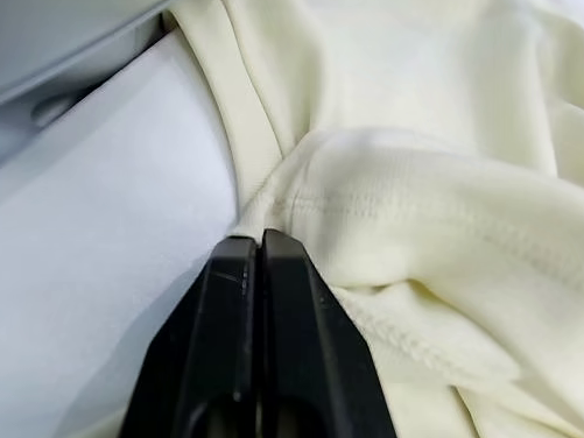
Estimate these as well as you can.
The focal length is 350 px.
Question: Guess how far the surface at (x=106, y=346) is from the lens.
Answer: Depth: 8.0cm.

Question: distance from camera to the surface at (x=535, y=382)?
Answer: Approximately 7.9cm.

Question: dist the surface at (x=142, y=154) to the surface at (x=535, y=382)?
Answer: About 10.8cm.

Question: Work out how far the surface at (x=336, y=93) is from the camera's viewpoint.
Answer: Its depth is about 11.9cm.

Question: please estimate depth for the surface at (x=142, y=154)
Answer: It's 9.6cm away.

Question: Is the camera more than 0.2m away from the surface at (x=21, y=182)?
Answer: no

